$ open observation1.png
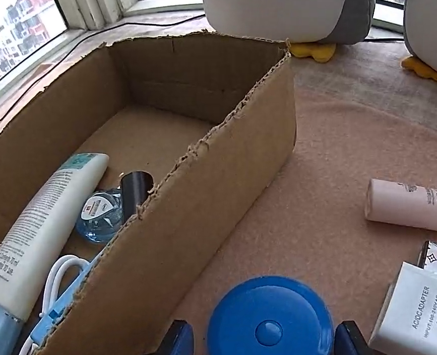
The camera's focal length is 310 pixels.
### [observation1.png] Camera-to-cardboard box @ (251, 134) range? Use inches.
4.9 inches

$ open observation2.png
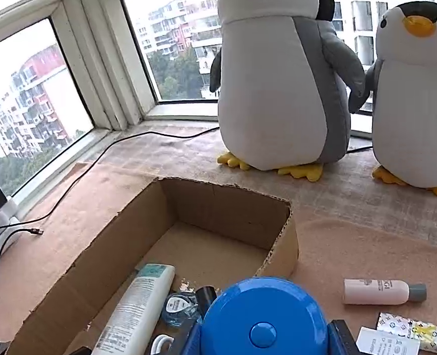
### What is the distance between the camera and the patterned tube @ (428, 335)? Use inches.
6.6 inches

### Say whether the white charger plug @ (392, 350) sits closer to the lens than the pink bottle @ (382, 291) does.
Yes

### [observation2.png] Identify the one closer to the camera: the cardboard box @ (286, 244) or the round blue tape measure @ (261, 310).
The round blue tape measure

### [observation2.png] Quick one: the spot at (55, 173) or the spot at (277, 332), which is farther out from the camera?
The spot at (55, 173)

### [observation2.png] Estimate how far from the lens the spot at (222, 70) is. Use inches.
15.1 inches

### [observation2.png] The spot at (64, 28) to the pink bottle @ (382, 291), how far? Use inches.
28.5 inches

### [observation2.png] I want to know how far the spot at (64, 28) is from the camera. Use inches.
22.2 inches

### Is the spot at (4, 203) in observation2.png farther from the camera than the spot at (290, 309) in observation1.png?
Yes

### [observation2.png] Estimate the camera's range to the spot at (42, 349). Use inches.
9.1 inches

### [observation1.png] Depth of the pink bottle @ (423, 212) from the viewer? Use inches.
4.7 inches

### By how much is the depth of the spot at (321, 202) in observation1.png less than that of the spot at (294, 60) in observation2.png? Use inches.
6.5 inches

